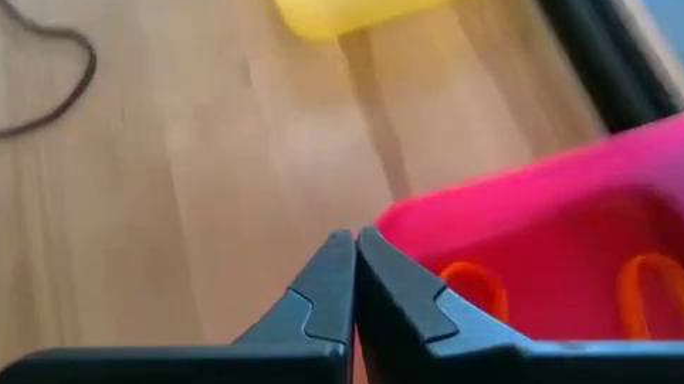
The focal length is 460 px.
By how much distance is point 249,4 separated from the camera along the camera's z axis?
0.217 meters

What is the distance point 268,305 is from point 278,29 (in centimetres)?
12.5

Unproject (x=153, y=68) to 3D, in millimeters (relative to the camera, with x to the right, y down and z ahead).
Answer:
(-88, -57, 207)

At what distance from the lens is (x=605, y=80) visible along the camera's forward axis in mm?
194

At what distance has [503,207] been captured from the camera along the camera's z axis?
0.511 ft

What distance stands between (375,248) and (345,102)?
0.121 metres

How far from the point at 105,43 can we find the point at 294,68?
93mm

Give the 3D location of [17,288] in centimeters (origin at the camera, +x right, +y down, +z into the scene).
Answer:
(-13.0, 3.9, 17.9)

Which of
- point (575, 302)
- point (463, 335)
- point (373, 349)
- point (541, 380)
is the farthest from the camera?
point (575, 302)

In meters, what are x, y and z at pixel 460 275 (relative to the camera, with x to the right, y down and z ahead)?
(0.044, 0.031, 0.179)

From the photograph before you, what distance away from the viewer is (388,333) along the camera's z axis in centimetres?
7.6

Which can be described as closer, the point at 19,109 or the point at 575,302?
the point at 575,302

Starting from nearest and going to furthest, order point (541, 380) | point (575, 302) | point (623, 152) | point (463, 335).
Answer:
point (541, 380) → point (463, 335) → point (623, 152) → point (575, 302)

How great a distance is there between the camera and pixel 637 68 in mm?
189

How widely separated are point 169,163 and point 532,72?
0.537ft

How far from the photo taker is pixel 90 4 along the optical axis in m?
0.217

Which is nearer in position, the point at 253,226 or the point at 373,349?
the point at 373,349

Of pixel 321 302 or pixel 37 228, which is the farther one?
pixel 37 228

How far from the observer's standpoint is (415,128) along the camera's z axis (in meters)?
0.199

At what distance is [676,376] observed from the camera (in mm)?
37

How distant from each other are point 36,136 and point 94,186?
0.128 ft

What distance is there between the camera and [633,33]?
19.2cm
